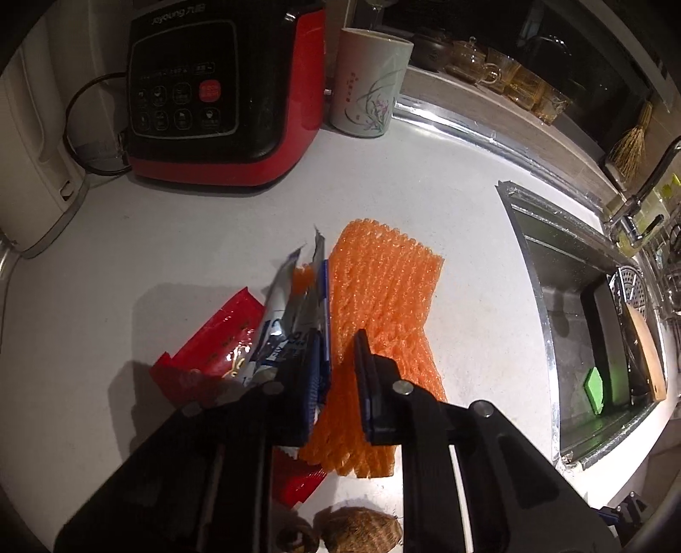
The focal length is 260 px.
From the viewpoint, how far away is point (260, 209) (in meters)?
0.215

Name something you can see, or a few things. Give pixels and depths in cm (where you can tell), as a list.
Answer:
- painted cup (370, 81): 22.8 cm
- white counter (170, 255): 18.0 cm
- blue-white wrapper (281, 315): 15.1 cm
- red wrapper (217, 345): 14.0 cm
- orange foam net (383, 289)
- red cooker (226, 94): 14.5 cm

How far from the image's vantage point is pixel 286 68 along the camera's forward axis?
0.148 m

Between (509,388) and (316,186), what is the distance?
24.7 cm

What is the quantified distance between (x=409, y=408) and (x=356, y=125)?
30.9cm

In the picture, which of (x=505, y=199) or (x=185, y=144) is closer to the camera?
(x=185, y=144)

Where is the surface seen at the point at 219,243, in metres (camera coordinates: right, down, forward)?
(-0.091, -0.026, 0.191)

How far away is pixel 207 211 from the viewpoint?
20.7 cm

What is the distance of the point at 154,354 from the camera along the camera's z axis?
14.0 centimetres

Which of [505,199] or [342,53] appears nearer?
[342,53]

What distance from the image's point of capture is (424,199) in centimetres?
25.3

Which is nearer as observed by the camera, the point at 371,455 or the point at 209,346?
the point at 371,455

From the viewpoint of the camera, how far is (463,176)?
29.4 cm

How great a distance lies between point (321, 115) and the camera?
26.8 centimetres

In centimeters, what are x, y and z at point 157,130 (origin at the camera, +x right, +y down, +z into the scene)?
(-15.5, -12.8, 16.2)

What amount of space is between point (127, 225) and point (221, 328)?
0.521ft

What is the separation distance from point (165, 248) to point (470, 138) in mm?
451

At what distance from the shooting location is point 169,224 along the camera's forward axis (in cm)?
19.4
